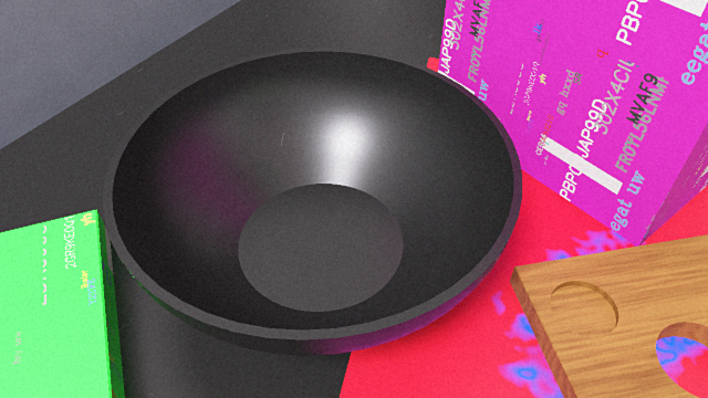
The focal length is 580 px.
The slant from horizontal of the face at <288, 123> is 46°.
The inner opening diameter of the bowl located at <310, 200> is 17 centimetres.
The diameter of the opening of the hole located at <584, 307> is 3 centimetres.
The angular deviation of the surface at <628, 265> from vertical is 90°.
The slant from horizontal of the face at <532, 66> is 90°.
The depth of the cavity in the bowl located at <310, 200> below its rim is 6 centimetres.
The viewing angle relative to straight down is 44°.
